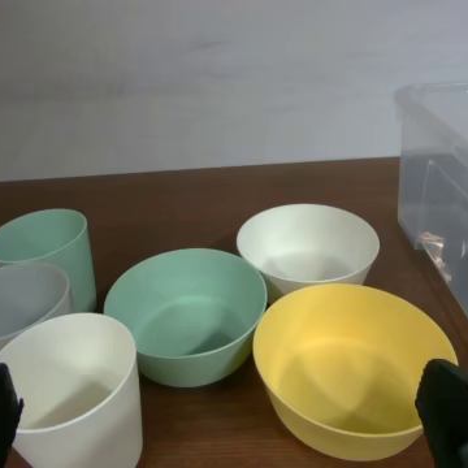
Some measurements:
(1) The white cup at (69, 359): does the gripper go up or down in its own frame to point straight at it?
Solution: For pointing at the white cup at (69, 359), the required vertical shift in gripper coordinates is down.
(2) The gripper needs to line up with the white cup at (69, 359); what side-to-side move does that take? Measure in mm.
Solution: 92 mm to the left, roughly.
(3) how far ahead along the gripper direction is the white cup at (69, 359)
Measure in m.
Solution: Roughly 0.124 m ahead of the tips.
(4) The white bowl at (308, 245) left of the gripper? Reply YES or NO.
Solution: NO.
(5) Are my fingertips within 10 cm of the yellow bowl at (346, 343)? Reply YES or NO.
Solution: NO.
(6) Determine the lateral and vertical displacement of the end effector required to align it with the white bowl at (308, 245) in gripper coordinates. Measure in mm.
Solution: It's 85 mm to the right and 120 mm down.
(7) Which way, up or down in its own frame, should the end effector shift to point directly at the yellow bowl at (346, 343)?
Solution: The gripper should go down.
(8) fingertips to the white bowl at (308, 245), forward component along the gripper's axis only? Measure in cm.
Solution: That'd be 30.0 cm.
